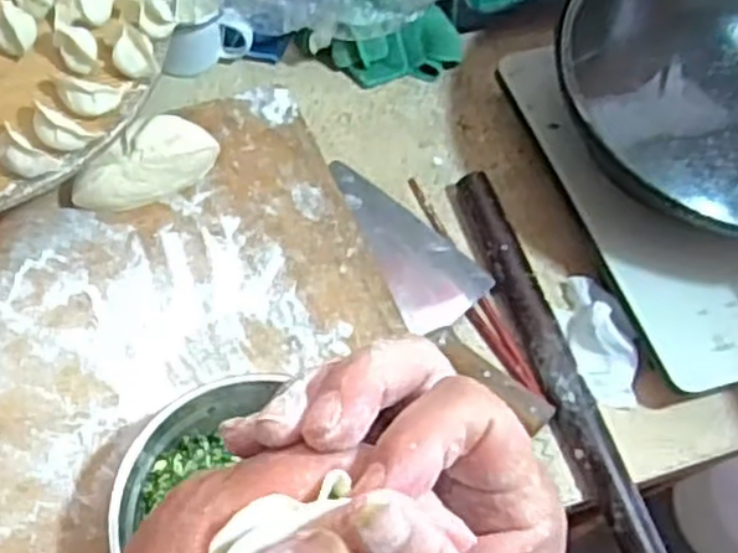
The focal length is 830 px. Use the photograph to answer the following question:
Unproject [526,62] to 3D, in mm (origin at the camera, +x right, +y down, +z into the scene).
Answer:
(130, -191, 834)

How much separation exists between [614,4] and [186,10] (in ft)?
1.239

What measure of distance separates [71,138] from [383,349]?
453mm

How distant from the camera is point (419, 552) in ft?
0.711

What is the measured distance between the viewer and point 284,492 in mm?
232

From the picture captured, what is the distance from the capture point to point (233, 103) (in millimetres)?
790

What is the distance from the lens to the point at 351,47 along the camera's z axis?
33.80 inches

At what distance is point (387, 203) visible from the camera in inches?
32.08

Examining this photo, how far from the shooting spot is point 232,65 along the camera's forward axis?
861 millimetres

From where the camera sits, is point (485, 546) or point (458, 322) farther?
point (458, 322)

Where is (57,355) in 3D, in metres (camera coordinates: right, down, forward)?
(-0.253, 0.063, 0.638)

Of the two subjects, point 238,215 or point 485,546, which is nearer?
point 485,546

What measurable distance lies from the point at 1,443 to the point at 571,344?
1.595ft

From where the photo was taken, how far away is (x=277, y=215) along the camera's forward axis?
0.740m

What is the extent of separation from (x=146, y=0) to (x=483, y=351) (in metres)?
0.408

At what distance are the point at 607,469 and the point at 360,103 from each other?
0.410 metres

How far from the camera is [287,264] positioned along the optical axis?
720 millimetres

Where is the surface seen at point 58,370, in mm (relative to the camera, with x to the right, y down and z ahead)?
(-249, 75, 632)

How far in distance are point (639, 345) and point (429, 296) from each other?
169mm

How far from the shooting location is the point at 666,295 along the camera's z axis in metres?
0.761
